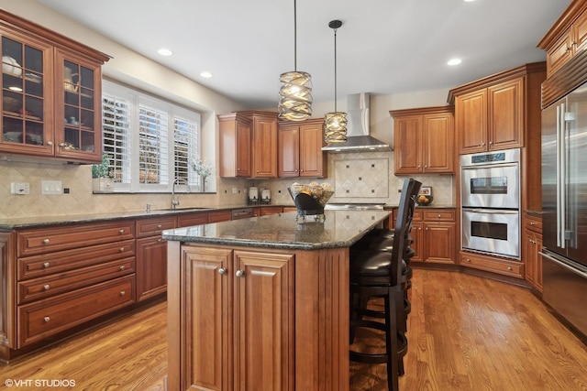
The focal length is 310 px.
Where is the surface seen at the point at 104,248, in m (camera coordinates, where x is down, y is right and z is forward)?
(0.45, -1.59, 2.63)

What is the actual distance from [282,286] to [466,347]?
5.50 ft

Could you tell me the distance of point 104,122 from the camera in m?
3.50

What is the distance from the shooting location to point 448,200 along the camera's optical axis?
499 cm

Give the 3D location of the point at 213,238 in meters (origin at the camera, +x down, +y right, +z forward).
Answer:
(0.20, -0.37, 1.44)

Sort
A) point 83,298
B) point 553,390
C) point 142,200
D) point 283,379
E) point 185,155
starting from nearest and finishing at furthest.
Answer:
point 283,379 → point 553,390 → point 83,298 → point 142,200 → point 185,155

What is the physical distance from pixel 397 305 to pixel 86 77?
3.13 meters

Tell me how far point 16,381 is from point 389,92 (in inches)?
213

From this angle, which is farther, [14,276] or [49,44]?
[49,44]

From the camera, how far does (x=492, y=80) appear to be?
3842mm

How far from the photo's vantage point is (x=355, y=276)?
1.59 m

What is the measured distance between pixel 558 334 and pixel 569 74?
1990 mm

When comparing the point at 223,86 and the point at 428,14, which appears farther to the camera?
the point at 223,86

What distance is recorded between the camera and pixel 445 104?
194 inches

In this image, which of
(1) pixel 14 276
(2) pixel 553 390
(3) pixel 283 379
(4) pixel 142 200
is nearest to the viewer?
(3) pixel 283 379

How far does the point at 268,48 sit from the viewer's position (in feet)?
11.6

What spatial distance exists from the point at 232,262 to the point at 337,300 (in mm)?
505

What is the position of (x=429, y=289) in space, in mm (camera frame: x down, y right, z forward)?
(1069, 1542, 3561)

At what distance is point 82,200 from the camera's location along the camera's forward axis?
121 inches

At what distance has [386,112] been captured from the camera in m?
5.30

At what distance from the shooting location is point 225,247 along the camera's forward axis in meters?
1.47

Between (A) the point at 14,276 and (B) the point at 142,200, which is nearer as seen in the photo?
(A) the point at 14,276

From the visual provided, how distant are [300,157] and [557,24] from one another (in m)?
3.66
